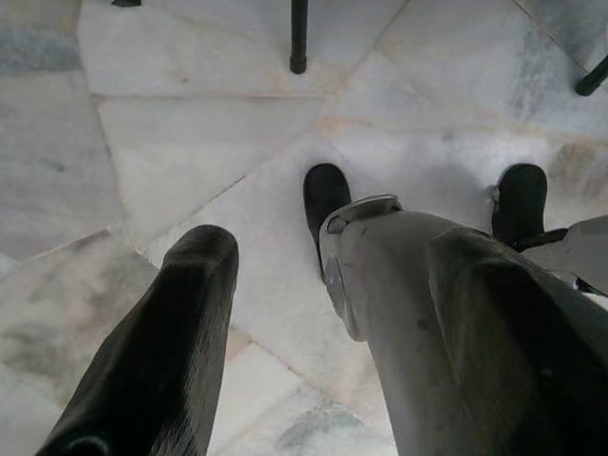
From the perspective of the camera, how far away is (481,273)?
77mm

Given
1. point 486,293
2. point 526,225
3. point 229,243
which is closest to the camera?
point 486,293

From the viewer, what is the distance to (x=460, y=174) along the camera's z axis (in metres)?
0.60

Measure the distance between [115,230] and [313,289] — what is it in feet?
1.03

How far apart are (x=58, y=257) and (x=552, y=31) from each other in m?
0.80

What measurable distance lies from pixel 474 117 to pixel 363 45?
0.633ft

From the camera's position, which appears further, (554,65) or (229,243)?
(554,65)

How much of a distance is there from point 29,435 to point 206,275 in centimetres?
82.1

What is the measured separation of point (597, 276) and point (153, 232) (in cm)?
56.3

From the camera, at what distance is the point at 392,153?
0.60 meters

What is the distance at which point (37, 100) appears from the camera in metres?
0.58

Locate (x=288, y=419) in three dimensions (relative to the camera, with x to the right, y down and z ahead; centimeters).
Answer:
(-2.6, 31.2, 65.6)

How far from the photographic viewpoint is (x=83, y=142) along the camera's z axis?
59.0cm

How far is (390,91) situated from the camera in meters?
0.58

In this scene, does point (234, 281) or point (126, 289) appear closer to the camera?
point (234, 281)

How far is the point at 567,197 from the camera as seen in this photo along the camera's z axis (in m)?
0.61

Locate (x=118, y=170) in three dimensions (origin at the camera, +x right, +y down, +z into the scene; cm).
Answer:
(-27.6, -8.5, 59.7)

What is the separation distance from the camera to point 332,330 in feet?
2.06

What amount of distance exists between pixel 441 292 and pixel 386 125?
53.1 centimetres

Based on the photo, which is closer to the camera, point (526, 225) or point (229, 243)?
point (229, 243)

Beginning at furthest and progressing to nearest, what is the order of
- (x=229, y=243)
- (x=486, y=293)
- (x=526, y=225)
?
(x=526, y=225) > (x=229, y=243) > (x=486, y=293)

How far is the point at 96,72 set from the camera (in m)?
0.57

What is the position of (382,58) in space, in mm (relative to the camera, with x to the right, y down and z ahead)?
(113, -244, 575)
